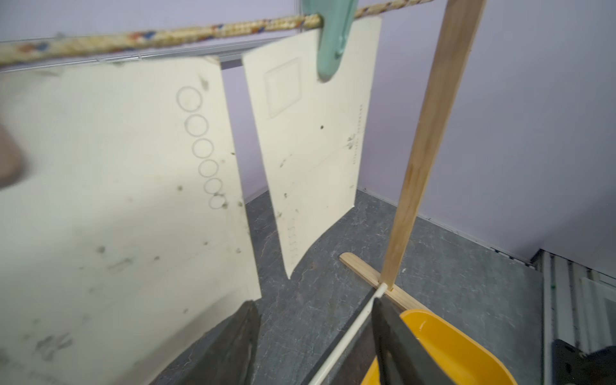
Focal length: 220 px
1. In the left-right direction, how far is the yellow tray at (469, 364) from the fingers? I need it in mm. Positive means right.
246
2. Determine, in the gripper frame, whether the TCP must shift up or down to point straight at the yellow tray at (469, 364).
down
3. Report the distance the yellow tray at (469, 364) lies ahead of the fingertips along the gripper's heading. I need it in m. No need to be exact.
0.12
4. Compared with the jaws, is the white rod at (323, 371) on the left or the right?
right
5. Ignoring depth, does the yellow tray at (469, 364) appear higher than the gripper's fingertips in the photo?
no
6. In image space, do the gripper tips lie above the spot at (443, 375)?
yes
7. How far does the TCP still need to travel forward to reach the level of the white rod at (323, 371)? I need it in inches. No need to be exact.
5
